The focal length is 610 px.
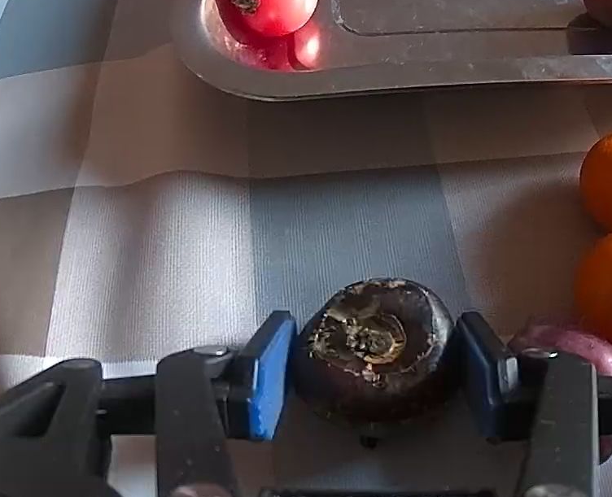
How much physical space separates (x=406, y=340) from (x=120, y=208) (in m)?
0.107

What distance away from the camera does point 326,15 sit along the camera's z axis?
23.5 cm

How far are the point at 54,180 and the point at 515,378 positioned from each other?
0.168 m

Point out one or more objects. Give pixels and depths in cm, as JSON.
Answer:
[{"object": "dark mangosteen", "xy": [378, 346], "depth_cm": 13.6}]

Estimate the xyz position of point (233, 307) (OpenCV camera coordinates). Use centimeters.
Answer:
(-2.1, 1.7, 17.8)

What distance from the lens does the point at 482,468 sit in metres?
0.152

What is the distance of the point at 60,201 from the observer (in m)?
0.197

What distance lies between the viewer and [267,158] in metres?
0.202

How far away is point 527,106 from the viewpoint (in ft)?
0.680

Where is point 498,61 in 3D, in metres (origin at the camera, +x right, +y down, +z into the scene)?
(0.060, -0.058, 0.176)

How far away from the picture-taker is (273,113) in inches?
8.26

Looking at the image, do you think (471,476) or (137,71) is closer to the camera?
(471,476)

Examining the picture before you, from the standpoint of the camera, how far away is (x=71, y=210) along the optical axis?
195mm

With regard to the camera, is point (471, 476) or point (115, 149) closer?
point (471, 476)

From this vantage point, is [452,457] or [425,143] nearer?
[452,457]

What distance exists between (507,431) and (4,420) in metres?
0.082

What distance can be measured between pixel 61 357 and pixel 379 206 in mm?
109

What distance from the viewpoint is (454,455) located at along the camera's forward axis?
154 millimetres
